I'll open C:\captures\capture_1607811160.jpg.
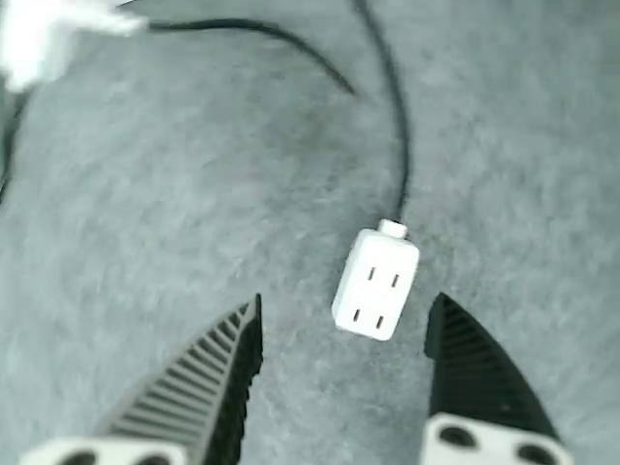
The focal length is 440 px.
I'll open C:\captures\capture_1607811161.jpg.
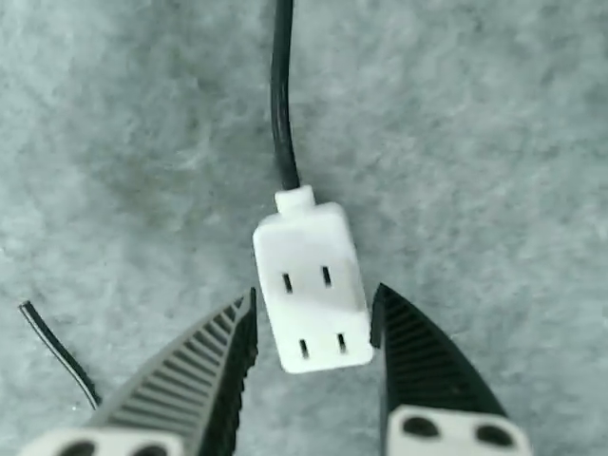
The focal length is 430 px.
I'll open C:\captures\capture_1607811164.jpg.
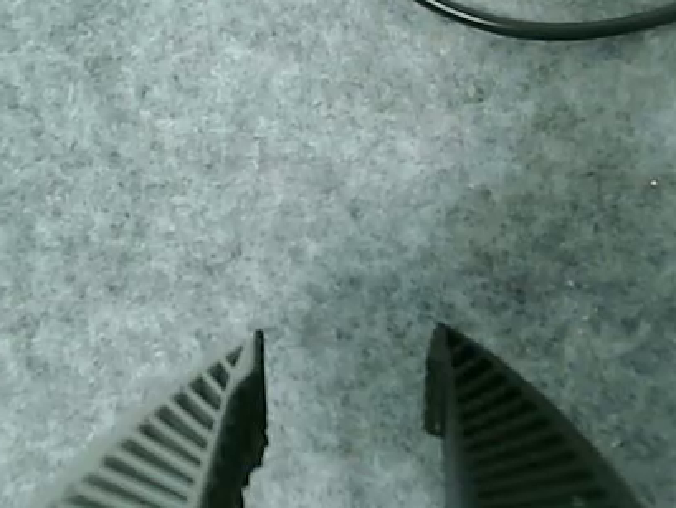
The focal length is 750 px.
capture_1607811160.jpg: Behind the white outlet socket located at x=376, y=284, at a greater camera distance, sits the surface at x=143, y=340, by 0.05 m.
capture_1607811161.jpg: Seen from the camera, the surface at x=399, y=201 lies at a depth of 0.13 m.
